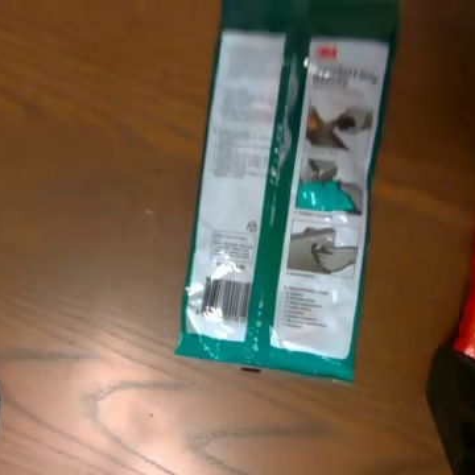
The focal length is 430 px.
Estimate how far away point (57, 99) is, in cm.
35.9
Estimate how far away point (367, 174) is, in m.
0.33
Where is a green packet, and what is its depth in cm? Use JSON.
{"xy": [304, 54], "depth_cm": 32.7}
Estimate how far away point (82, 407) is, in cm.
35.6
